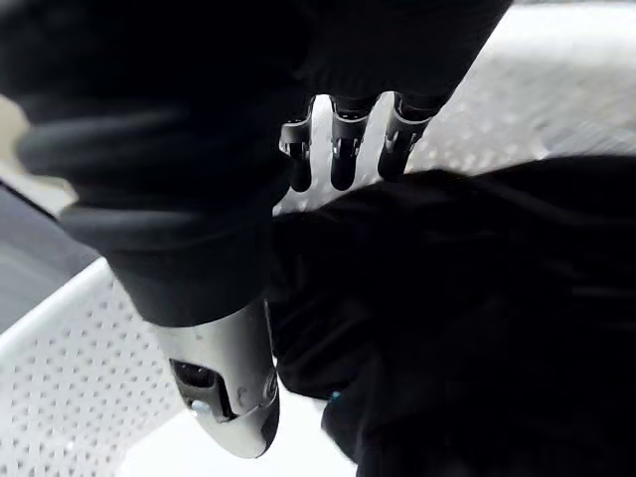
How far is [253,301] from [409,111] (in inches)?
4.11

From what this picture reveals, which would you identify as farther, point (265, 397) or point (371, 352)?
point (371, 352)

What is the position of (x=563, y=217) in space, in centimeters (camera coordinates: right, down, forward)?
(15.4, -2.0, 18.1)

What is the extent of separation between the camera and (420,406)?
158 mm

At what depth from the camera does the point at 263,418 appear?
0.279 ft

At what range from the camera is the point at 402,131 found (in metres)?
0.14

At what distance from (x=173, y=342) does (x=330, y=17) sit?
0.07 m

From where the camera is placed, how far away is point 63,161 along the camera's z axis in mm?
46

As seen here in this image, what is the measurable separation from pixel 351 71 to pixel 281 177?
0.03m

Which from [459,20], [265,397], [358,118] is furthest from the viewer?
[358,118]

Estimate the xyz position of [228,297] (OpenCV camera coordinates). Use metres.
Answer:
(-0.017, 0.010, 0.061)

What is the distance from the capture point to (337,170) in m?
0.17

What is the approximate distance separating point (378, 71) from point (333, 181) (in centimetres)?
10.8

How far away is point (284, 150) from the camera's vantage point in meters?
0.14

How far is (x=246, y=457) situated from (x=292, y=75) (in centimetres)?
10.7

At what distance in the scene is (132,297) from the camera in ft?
0.20

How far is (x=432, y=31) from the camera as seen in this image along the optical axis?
0.202 ft

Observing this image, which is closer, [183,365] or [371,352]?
[183,365]

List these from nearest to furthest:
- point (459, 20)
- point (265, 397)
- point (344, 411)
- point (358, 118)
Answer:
1. point (459, 20)
2. point (265, 397)
3. point (358, 118)
4. point (344, 411)

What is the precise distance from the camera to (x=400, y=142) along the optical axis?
0.15 m

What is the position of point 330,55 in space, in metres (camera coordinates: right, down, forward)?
(0.004, -0.039, 0.061)

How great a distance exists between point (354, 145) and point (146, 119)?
126mm

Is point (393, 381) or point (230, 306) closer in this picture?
point (230, 306)
